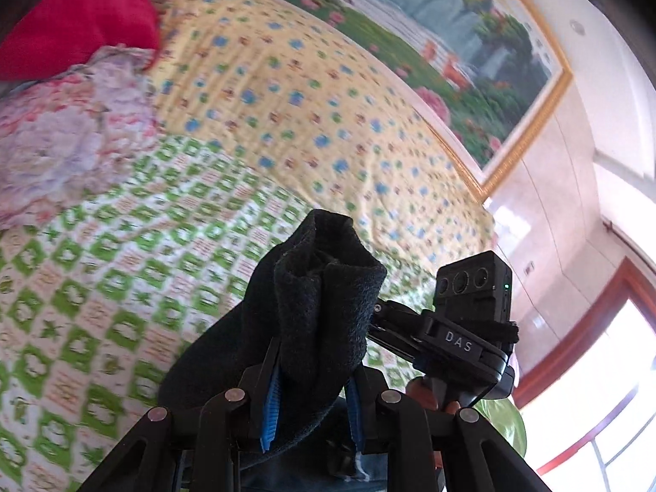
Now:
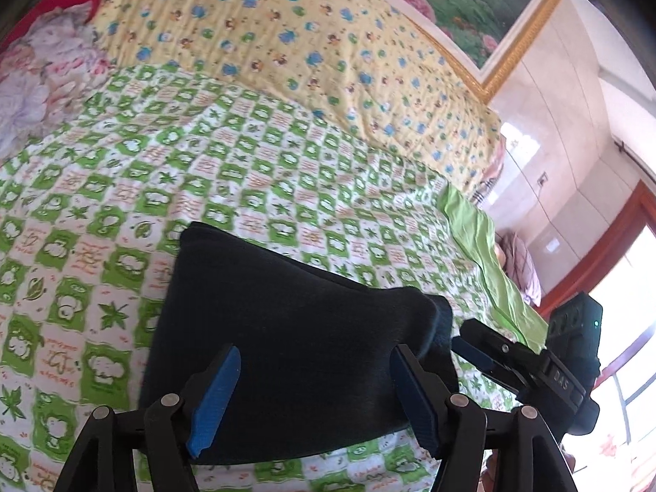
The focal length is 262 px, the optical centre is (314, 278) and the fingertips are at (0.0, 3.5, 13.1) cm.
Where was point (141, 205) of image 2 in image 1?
[197, 302]
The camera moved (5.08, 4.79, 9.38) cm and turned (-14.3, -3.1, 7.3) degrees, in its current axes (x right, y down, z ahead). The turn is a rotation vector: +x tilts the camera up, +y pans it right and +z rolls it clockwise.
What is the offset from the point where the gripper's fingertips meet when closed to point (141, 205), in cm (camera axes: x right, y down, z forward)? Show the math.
In image 1: (197, 302)
Lens distortion: too large to triangulate
Depth ≈ 22.8 cm
Right of the camera ≈ -18.5 cm
Down from the camera ≈ -7.8 cm
Offset = (right, down, depth) - fingertips = (-18.5, -7.8, 22.8) - (0.0, 3.5, 13.1) = (-18.5, -11.3, 9.7) cm
Between the fingers? no
